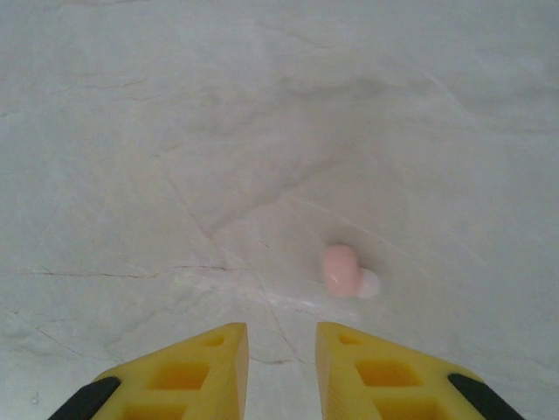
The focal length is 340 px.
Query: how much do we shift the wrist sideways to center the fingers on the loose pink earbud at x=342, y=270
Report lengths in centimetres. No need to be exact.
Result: right 3 centimetres
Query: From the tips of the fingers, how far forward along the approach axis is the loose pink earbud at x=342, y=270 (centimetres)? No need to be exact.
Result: approximately 5 centimetres
